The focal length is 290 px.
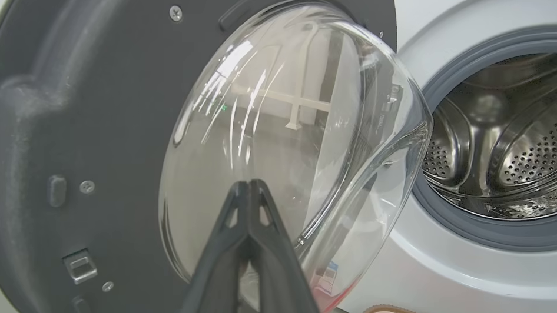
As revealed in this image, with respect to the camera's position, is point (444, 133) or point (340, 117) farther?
point (444, 133)

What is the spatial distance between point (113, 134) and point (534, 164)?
771 millimetres

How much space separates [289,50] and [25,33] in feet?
0.392

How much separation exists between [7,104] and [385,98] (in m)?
0.224

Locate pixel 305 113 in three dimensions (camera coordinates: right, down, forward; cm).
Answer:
(1.6, -2.6, 17.7)

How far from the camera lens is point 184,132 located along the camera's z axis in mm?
144

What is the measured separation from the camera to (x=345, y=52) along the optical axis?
0.190m

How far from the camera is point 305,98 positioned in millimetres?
174

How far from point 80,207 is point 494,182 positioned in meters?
0.793

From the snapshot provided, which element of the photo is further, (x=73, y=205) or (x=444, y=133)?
(x=444, y=133)

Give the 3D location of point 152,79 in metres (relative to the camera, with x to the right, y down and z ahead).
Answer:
(-0.056, -0.034, 0.121)

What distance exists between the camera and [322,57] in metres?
0.177

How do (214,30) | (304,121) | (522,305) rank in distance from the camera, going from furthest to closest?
(522,305)
(304,121)
(214,30)

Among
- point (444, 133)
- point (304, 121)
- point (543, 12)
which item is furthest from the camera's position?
point (444, 133)

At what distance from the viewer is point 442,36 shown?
0.382 m

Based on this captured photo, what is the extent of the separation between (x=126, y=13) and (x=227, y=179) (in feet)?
0.297

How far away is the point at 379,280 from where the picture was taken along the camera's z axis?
22.08 inches

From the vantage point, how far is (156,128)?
13.1 centimetres

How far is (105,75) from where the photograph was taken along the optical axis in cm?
10.5

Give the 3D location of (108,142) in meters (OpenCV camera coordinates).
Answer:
(-0.071, -0.005, 0.114)

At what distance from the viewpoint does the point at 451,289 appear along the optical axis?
1.672 ft

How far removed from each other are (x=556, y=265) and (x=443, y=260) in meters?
0.149
